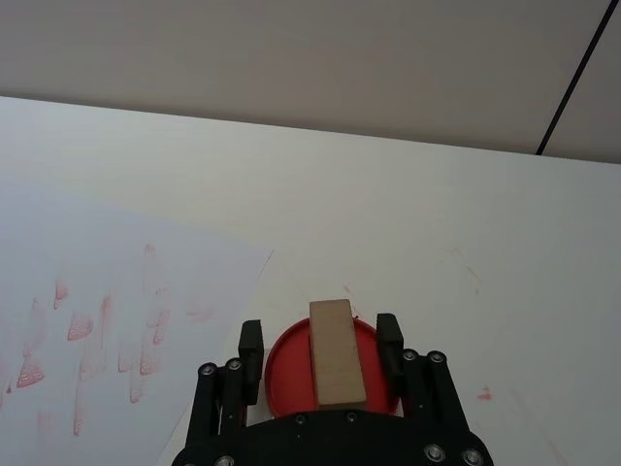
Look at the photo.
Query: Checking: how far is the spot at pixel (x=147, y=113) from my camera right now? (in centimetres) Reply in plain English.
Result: The depth of the spot at pixel (x=147, y=113) is 36.2 centimetres.
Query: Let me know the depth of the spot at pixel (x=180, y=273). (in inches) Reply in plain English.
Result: The camera is separated from the spot at pixel (x=180, y=273) by 9.3 inches.
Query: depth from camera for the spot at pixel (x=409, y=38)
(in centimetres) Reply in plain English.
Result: The camera sees the spot at pixel (x=409, y=38) at a depth of 27.8 centimetres.
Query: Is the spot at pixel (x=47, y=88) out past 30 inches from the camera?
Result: no
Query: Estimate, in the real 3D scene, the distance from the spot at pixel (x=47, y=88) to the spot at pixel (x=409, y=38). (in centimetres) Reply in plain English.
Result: As the crow flies, the spot at pixel (x=47, y=88) to the spot at pixel (x=409, y=38) is 35.6 centimetres.
